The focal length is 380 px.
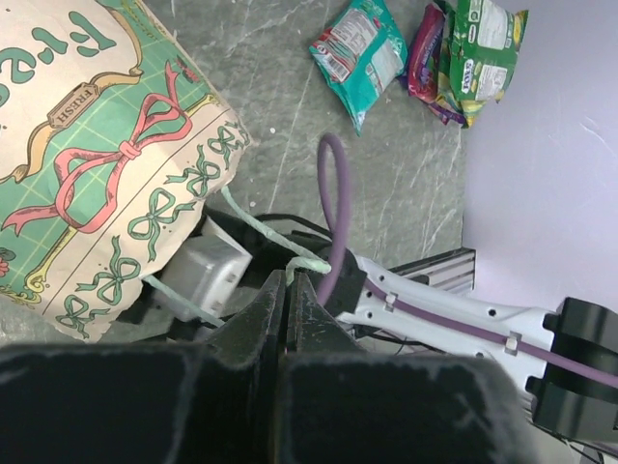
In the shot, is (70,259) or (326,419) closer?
(326,419)

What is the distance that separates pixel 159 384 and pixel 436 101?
0.613 m

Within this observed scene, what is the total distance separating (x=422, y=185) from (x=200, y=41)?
45.0 centimetres

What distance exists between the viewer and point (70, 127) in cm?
16.8

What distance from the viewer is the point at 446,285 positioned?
79.0cm

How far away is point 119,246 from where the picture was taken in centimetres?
18.0

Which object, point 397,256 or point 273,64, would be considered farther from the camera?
point 397,256

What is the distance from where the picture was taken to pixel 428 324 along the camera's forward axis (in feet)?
1.000

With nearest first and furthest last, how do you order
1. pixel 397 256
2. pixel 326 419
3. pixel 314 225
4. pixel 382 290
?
pixel 326 419 → pixel 382 290 → pixel 314 225 → pixel 397 256

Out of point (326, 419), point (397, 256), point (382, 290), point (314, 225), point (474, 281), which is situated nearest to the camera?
point (326, 419)

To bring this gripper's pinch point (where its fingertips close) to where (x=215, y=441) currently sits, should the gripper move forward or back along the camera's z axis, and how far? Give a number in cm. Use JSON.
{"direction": "back", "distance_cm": 10.1}

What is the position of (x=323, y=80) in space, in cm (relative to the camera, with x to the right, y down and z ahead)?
(2.2, -20.8, 50.9)

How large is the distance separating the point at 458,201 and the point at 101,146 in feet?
2.395

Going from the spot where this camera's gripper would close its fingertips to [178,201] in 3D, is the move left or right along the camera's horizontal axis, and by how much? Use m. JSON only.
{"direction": "left", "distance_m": 0.066}

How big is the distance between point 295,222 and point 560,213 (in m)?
0.531

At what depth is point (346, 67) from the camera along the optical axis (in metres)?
0.475

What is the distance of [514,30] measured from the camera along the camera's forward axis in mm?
544

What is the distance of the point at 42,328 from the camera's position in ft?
1.120

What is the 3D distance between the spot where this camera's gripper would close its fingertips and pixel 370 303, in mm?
192

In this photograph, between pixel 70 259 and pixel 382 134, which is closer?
pixel 70 259

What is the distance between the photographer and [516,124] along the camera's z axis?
2.422 feet

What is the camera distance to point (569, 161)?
68.2cm

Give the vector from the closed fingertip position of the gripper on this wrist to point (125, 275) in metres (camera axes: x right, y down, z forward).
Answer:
(-0.091, 0.001, 0.034)

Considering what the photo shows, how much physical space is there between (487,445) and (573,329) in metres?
0.292

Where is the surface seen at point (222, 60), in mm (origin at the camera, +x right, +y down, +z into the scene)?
(-94, -192, 415)

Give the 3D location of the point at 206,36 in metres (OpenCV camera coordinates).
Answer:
(-0.109, -0.211, 0.400)

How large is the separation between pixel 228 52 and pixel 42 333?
340mm
